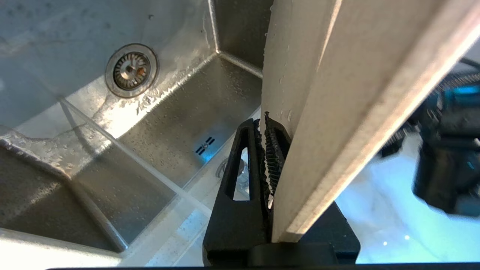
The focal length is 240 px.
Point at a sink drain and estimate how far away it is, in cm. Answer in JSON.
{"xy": [130, 73], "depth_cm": 49.5}
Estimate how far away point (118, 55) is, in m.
0.452
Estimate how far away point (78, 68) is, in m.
0.407
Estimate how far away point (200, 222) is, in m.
0.540
